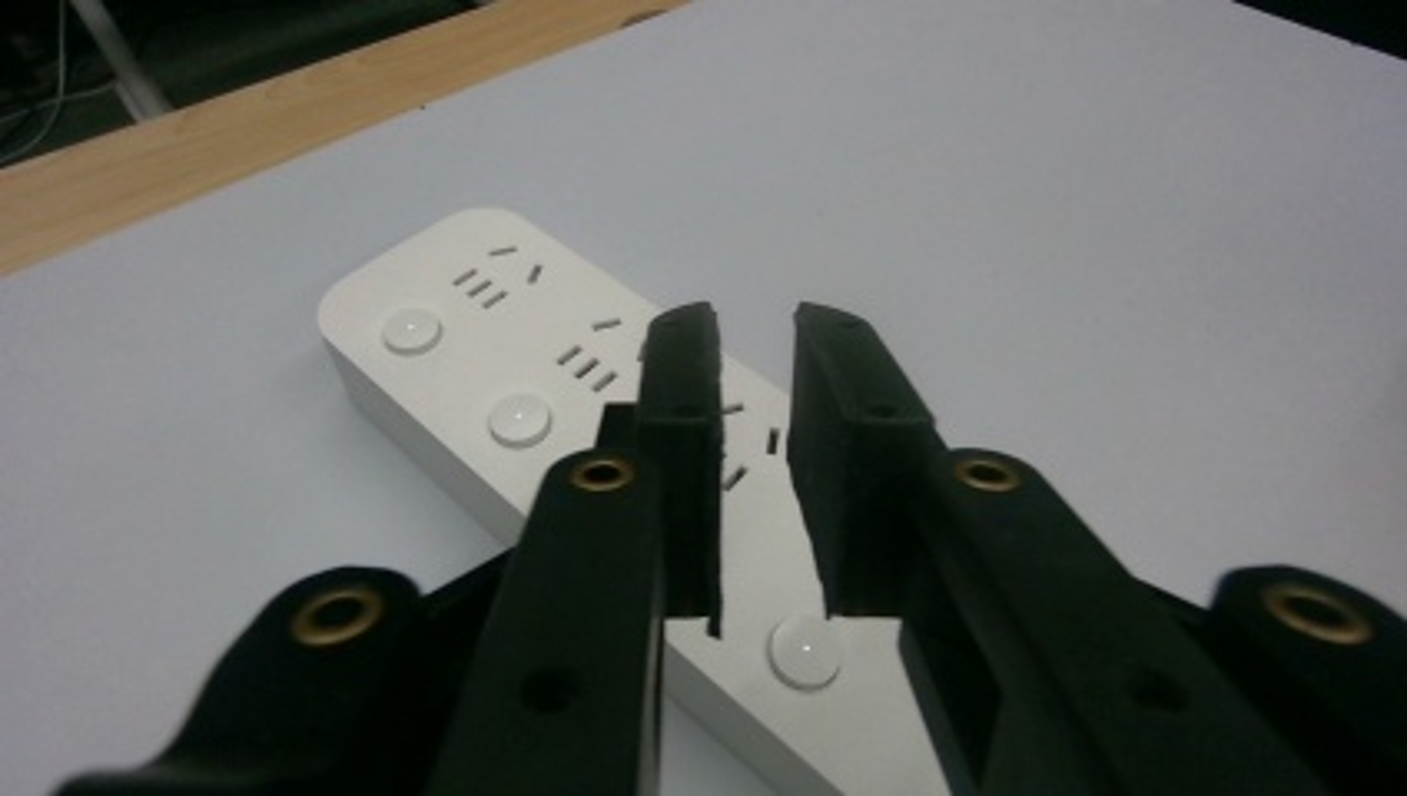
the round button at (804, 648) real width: 0.014m.
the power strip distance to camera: 0.193m.
